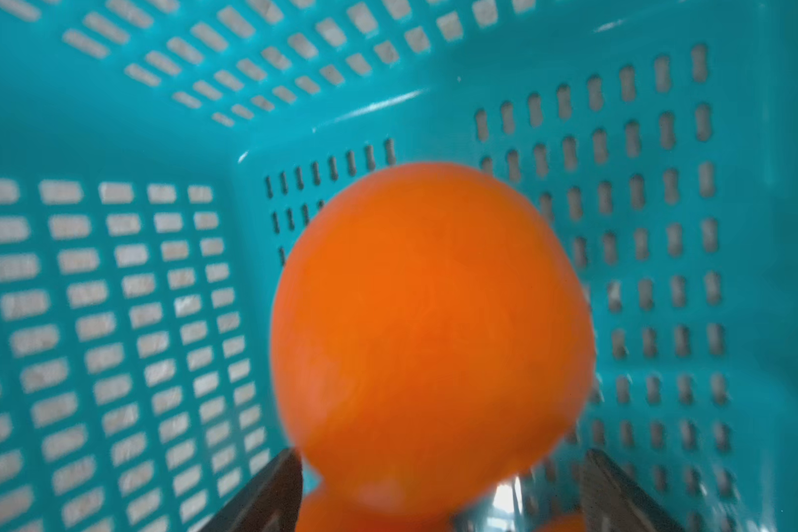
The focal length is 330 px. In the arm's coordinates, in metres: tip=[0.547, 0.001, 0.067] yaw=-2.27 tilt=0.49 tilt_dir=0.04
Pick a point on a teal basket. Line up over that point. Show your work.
Teal basket: pixel (695, 102)
Going straight down, the gripper lands at: (483, 383)
Error right in the picture ≈ 0.066 m
Error up in the picture ≈ 0.097 m
Picture right, in the arm's axes = (cos(yaw), sin(yaw)) = (cos(-2.27), sin(-2.27)) = (-0.644, -0.765)
Picture up, in the arm's axes = (-sin(yaw), cos(yaw)) = (0.765, -0.644)
Move = error right · picture right + error up · picture up = 0.066 · (-0.644, -0.765) + 0.097 · (0.765, -0.644) = (0.032, -0.113) m
Target = tip + move = (0.547, 0.001) + (0.032, -0.113) = (0.579, -0.112) m
Length of the move = √(0.032² + (-0.113)²) = 0.117 m
Lined up to begin with (within 0.02 m)? 0.117 ≥ 0.02, so no
